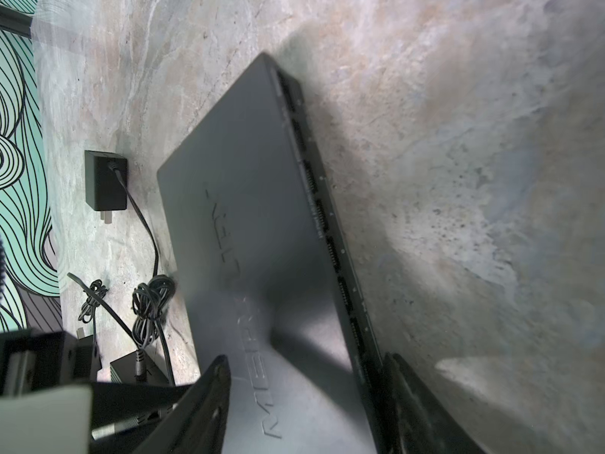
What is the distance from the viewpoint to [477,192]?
77 mm

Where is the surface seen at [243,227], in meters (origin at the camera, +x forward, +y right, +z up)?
(0.107, -0.024, 0.000)

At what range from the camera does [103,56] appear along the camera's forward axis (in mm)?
266

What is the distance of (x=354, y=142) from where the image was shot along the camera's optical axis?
0.328 feet

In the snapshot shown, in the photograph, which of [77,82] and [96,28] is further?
[77,82]

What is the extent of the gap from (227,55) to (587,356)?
0.608 feet

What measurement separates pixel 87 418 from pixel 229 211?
0.241 ft

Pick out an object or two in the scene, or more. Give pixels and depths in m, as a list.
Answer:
- dark-grey box [245,216]: 0.105 m

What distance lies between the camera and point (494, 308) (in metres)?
0.08

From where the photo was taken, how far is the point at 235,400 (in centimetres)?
12.1

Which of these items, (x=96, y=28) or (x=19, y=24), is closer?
(x=96, y=28)

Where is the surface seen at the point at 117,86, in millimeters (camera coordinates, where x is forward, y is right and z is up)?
(248, -180, 129)

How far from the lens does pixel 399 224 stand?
92 mm

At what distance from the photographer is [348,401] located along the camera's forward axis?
3.30 inches

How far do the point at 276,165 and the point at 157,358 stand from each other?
23.6 centimetres

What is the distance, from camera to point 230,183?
0.11 m

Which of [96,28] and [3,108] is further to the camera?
[3,108]

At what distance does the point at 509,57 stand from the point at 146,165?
24.8cm
